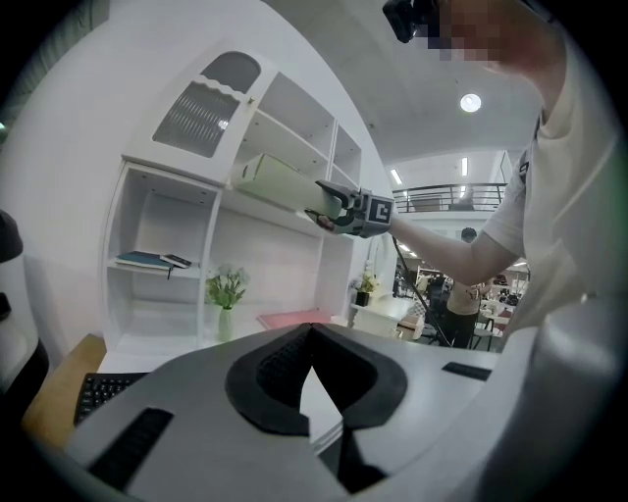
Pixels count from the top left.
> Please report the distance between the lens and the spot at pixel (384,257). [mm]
Close to 1776 millimeters.
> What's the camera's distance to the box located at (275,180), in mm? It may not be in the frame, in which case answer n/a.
That's 258 millimeters.
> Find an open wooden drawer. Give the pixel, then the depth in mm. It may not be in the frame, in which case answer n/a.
n/a
